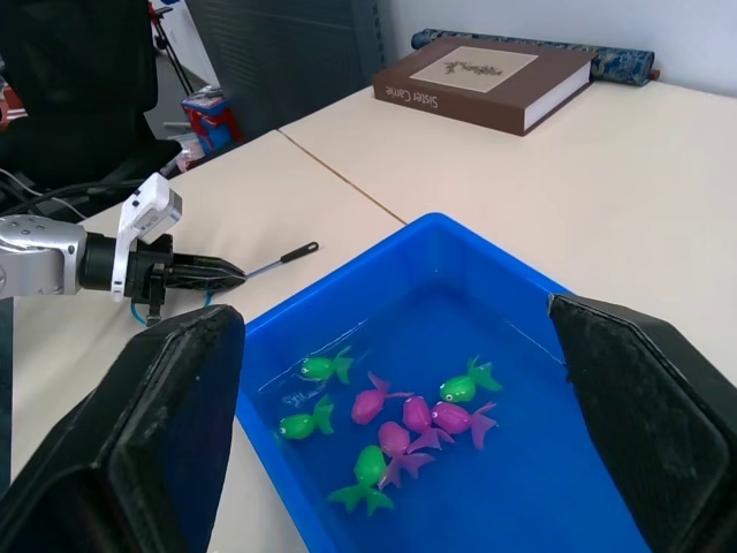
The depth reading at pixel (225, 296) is 433 mm.
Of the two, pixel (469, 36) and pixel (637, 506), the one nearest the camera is pixel (637, 506).
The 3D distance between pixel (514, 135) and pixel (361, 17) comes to 460 mm.
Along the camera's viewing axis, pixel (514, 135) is 551 mm out.
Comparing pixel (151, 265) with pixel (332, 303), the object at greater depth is pixel (151, 265).
